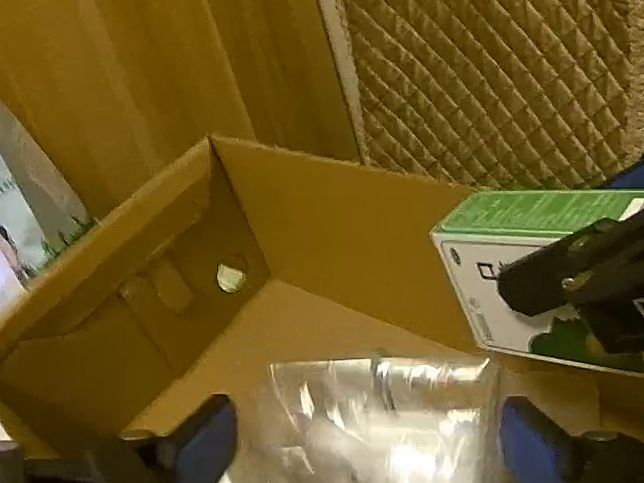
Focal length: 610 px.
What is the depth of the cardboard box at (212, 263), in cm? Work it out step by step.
Real span ≈ 15.7 cm
Opposite edges: (177, 160), (256, 394)
Span in the image = √((256 - 177)² + (394 - 160)²) = 247 px
Distance from the camera = focal length × real span / span in the image = 610 × 15.7 / 247 = 38.8 cm
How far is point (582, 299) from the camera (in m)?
0.126
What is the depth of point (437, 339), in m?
0.376
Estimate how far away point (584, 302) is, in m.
0.125
